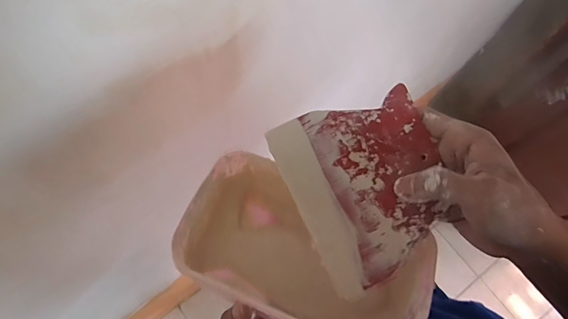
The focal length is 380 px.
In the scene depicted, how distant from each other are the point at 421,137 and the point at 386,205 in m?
0.056

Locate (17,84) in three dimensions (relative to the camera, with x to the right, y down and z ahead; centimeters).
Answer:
(-16.8, -4.8, 24.3)

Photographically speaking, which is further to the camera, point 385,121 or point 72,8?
point 385,121

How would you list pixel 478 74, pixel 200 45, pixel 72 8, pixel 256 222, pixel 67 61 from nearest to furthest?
pixel 72 8, pixel 67 61, pixel 200 45, pixel 256 222, pixel 478 74

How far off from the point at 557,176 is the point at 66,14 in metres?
1.875

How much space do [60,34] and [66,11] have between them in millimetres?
17

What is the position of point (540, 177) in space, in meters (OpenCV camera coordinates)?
(1.123, 0.080, 1.639)

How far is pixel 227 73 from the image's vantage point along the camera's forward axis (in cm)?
37.7

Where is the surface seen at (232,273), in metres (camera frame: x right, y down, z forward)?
(-0.044, 0.099, 0.333)

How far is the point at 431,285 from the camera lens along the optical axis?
274 millimetres

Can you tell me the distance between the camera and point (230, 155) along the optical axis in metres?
0.316

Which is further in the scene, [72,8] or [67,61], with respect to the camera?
[67,61]

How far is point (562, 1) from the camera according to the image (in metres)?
1.069

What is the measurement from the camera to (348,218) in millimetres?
261

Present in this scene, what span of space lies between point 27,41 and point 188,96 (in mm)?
169

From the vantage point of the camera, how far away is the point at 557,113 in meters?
1.401

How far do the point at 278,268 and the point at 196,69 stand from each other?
19.1 centimetres

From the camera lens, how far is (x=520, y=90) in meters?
1.420

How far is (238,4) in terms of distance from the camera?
1.002 ft

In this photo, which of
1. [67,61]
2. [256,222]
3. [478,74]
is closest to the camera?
[67,61]

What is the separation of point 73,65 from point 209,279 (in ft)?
0.571

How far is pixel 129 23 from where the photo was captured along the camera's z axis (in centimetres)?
25.5

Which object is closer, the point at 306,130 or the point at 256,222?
the point at 306,130
